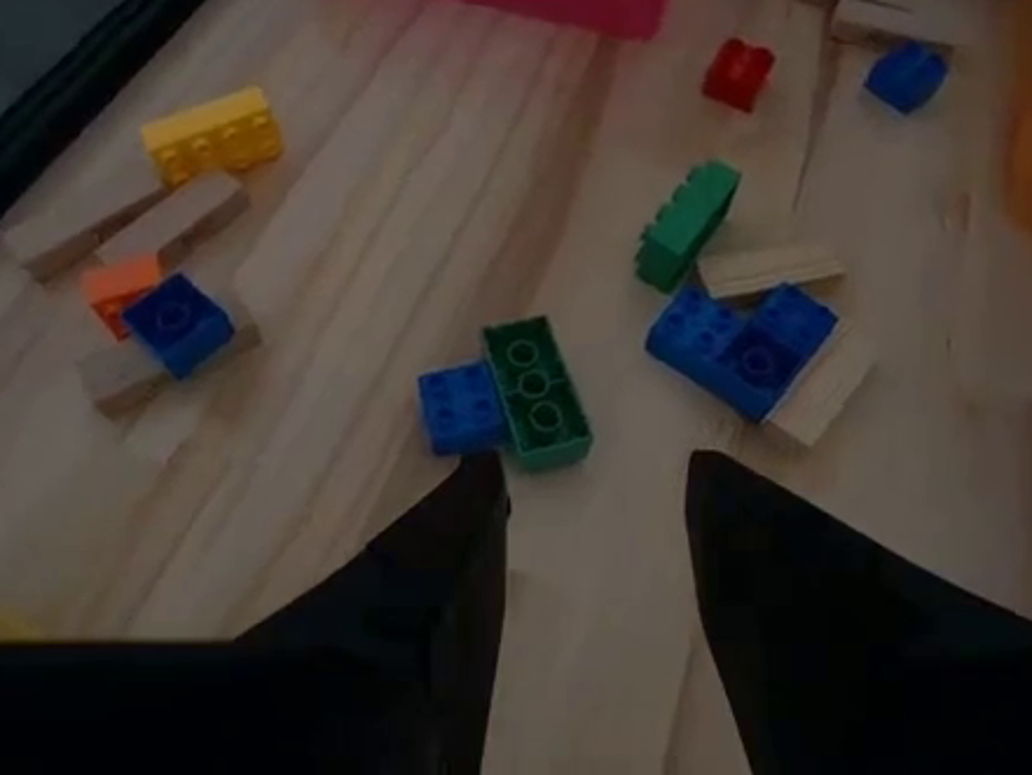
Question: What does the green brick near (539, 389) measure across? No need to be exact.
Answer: From the image, the width of the green brick near (539, 389) is estimated at 3cm.

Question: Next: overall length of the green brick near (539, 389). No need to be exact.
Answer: Taking its longest dimension, the green brick near (539, 389) measures about 7cm.

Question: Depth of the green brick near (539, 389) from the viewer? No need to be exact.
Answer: The distance between the camera and the green brick near (539, 389) comes out to 33cm.

